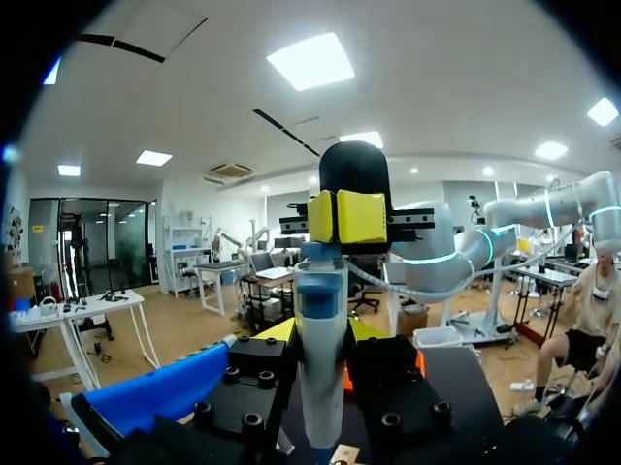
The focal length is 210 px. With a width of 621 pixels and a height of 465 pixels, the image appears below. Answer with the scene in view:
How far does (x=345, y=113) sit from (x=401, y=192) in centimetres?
324.6

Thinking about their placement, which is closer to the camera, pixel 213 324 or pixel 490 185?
pixel 213 324

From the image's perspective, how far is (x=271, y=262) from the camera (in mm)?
2528

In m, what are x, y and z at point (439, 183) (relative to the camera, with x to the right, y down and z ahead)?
(3.051, -1.506, 4.505)

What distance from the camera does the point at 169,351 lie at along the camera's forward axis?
1.559 m

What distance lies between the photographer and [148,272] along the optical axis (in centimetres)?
416.5

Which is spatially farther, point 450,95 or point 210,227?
point 210,227

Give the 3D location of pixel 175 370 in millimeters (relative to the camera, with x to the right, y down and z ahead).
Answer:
(-177, 157, 167)

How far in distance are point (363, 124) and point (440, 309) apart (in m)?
2.883

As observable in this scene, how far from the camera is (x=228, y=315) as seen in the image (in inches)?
109.62

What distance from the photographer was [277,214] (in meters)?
6.285

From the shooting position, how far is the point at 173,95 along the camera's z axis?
125.3 cm

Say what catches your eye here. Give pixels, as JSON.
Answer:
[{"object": "pipette", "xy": [320, 292]}]

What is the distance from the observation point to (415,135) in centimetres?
251.6

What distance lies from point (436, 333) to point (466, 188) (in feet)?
14.521

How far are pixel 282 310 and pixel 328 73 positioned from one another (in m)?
2.828

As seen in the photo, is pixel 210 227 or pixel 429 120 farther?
pixel 210 227

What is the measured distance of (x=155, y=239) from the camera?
147.80 inches
